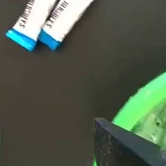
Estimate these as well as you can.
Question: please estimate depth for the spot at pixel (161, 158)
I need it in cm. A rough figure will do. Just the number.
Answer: 7

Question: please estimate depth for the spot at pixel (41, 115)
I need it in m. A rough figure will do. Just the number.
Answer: 0.28

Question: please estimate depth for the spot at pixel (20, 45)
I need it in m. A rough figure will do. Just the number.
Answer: 0.28

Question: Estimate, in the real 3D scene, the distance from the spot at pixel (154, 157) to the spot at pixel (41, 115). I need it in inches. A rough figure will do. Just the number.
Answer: 9

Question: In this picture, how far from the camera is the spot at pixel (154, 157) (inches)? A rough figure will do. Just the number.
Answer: 3

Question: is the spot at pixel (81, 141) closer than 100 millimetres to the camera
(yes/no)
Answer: no

